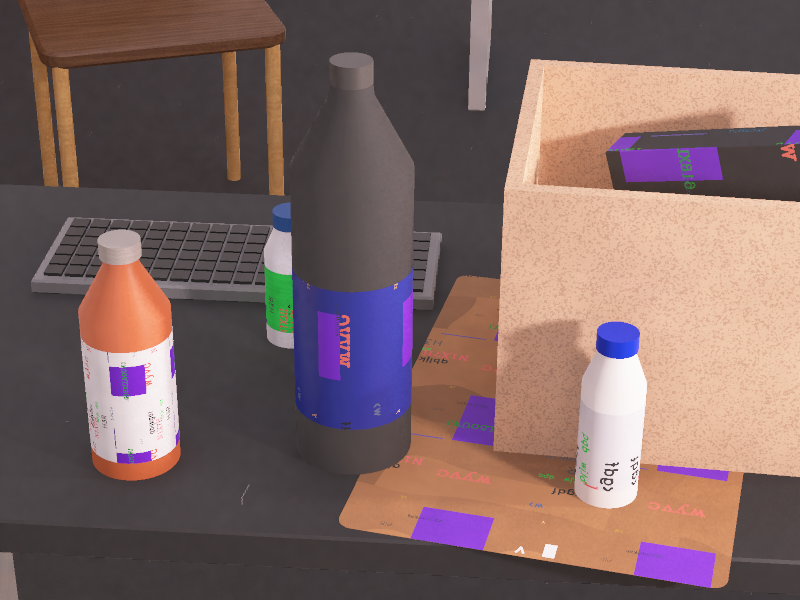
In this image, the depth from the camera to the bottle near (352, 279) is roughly 1.17 meters.
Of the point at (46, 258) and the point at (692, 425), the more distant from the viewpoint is the point at (46, 258).
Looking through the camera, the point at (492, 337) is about 1.43 meters away.
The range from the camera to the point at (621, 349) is 1.16 meters.
